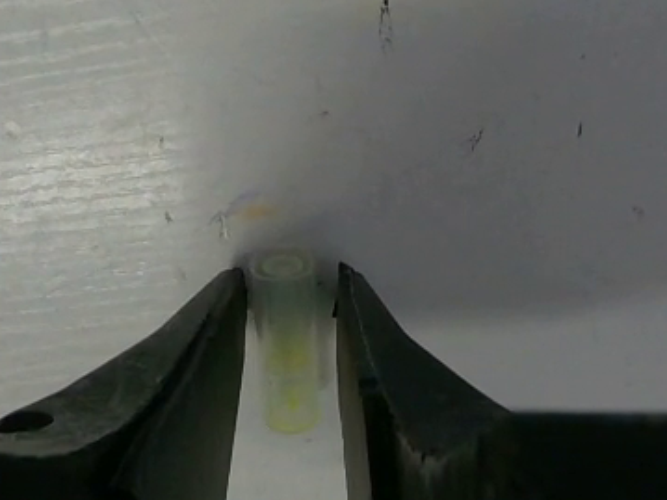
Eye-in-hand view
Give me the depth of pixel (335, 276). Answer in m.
0.149 metres
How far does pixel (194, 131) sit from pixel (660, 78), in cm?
8.5 centimetres
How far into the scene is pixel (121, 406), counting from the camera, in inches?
3.2 inches
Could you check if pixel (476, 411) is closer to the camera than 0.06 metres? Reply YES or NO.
NO
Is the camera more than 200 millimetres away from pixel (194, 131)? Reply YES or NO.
NO
